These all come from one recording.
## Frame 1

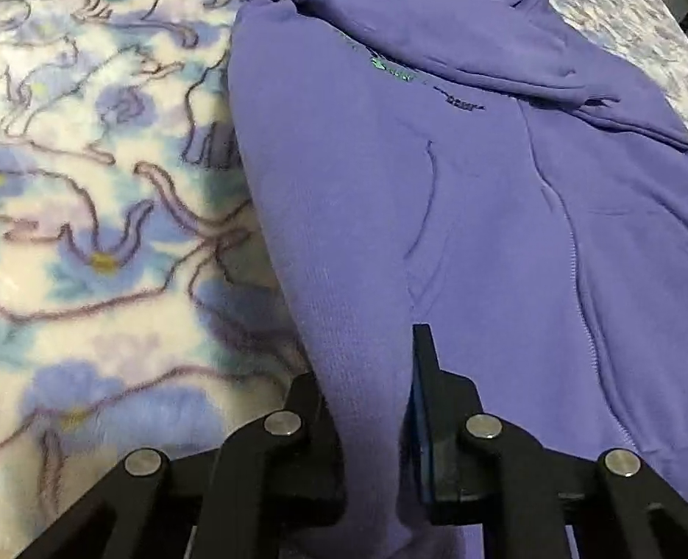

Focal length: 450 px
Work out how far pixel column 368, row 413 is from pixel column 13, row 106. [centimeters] The distance is about 28.3 centimetres.
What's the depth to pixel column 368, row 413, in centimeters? Estimated at 8.2 centimetres.
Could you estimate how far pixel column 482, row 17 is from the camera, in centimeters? I'd estimate 37.5 centimetres.
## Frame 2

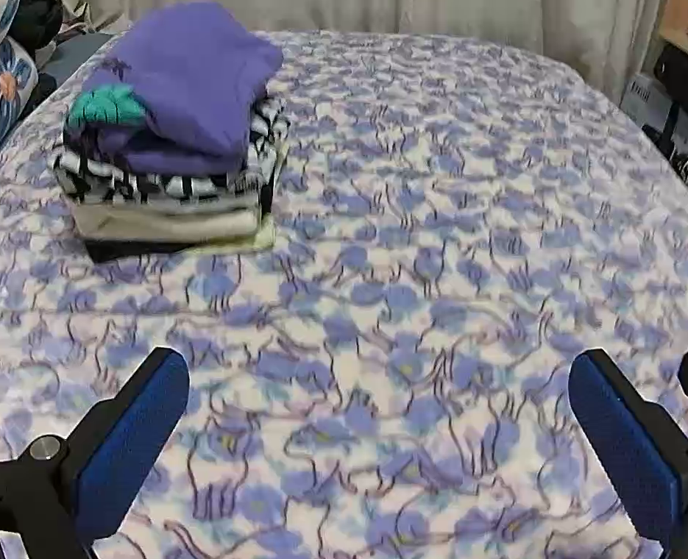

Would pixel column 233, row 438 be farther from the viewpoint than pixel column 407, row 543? Yes.
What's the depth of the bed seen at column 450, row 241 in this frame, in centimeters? About 62.7 centimetres.
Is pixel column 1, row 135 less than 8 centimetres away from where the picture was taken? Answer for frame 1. No.
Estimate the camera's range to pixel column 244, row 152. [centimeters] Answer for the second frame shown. Close to 49.1 centimetres.
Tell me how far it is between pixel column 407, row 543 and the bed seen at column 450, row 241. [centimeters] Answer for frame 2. About 41.4 centimetres.
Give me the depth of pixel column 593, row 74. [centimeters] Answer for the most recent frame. Estimated at 120.1 centimetres.
